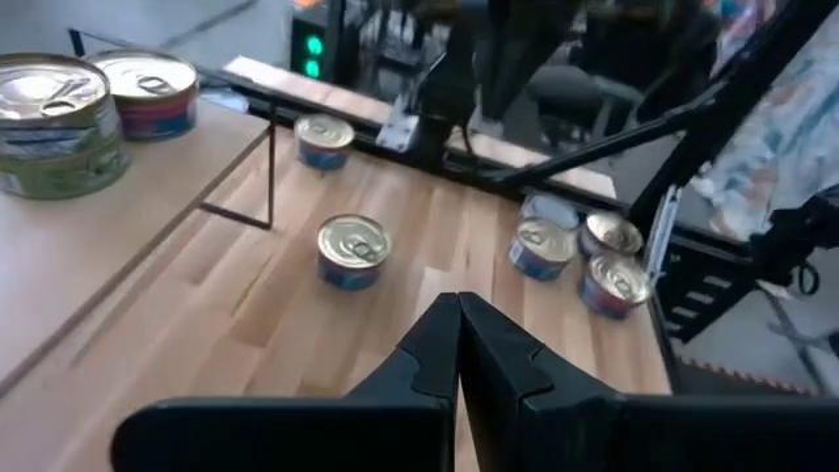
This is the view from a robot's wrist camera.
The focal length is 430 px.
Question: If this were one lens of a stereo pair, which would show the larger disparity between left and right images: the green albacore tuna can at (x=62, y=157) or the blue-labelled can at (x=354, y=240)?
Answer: The green albacore tuna can

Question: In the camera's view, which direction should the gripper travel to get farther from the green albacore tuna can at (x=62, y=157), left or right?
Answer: Right

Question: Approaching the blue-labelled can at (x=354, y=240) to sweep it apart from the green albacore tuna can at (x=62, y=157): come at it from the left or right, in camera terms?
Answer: Left

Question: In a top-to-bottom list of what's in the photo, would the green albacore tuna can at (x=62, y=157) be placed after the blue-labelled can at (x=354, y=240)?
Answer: No

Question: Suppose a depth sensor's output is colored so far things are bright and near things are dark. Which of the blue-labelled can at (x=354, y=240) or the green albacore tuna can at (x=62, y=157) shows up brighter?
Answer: The blue-labelled can

